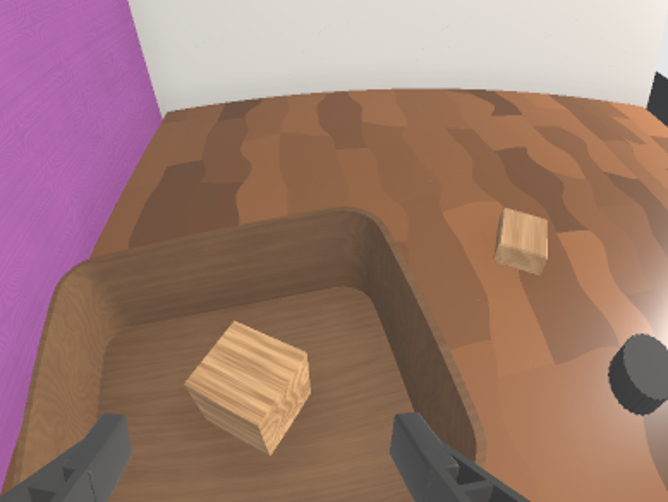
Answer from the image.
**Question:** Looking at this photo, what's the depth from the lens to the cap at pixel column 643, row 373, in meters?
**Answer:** 0.224 m.

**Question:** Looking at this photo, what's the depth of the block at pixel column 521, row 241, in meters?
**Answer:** 0.320 m.

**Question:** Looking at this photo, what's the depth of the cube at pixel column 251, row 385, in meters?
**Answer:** 0.200 m.

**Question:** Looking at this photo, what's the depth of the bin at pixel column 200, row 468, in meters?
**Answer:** 0.209 m.

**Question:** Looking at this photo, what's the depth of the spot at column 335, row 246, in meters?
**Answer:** 0.285 m.

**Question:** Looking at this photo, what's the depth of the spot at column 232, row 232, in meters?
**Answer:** 0.253 m.

